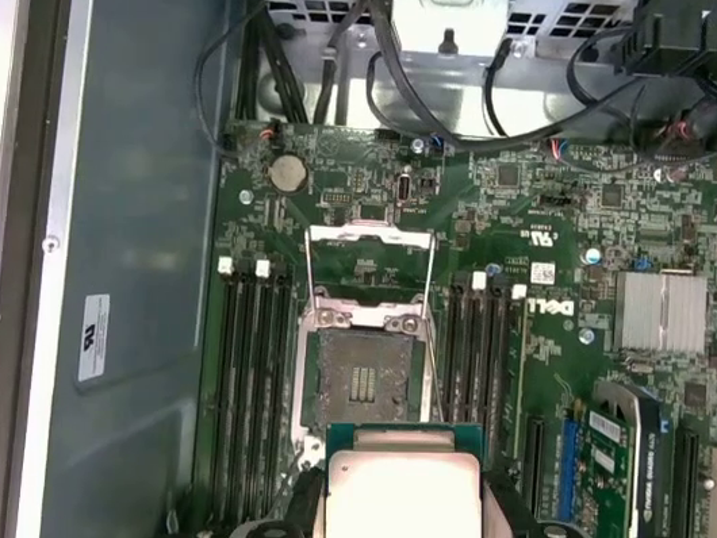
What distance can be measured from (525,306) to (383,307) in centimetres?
7.8

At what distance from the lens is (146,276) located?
0.757 ft

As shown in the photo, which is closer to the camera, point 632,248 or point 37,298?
point 37,298

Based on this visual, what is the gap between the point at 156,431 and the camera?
0.258 meters

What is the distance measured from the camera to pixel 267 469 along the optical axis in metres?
0.297

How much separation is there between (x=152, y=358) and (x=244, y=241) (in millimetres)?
89

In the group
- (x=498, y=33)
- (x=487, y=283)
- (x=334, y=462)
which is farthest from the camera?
(x=487, y=283)

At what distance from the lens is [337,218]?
30.3cm

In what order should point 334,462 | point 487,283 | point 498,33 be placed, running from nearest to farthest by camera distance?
point 334,462 → point 498,33 → point 487,283

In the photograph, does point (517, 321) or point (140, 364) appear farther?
point (517, 321)

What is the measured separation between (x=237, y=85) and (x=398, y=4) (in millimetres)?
135

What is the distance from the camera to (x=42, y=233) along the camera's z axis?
15.5 cm

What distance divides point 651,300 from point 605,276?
0.026 metres

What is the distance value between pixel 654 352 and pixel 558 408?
0.061 m

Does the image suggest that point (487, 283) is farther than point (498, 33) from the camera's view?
Yes

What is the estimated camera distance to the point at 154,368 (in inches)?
9.75

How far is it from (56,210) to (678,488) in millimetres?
319

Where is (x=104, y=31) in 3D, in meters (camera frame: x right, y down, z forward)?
(-0.081, -0.076, 0.171)

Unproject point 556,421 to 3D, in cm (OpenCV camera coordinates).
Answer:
(10.9, 8.4, 29.1)

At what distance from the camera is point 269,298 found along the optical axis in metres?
0.299

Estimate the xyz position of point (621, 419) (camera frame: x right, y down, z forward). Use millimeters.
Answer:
(118, 68, 236)

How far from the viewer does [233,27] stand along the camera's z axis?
29.0 centimetres

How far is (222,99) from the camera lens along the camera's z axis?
0.305m
